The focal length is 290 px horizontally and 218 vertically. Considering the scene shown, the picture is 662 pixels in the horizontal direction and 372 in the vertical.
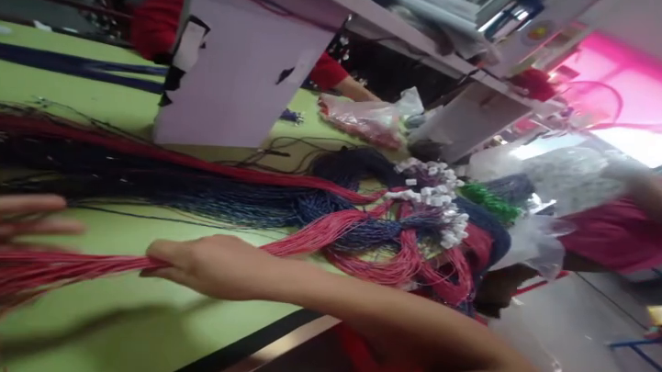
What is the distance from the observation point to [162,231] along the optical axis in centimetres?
33.8

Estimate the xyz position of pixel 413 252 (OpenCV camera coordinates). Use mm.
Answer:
(164, 177, 604)

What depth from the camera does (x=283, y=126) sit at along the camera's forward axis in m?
0.823

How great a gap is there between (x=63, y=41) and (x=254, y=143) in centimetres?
46.7

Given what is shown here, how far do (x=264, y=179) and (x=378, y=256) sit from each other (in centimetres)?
28.5

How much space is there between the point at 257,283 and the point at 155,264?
0.087 m

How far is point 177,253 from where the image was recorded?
20.5 cm

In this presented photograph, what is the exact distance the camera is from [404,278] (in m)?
0.526

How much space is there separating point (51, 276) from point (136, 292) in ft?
0.461

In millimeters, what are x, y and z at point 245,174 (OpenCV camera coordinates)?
(-151, -28, 508)

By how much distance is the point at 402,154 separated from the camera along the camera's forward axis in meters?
1.185

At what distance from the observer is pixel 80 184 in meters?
0.336

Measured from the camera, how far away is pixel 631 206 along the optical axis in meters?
1.392

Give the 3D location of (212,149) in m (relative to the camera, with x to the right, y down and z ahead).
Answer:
(-0.233, -0.095, 0.564)

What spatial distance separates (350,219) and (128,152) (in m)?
0.377

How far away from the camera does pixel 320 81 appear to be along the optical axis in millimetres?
1256

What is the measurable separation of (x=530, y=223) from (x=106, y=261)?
144.4cm

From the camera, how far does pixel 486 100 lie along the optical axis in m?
1.155
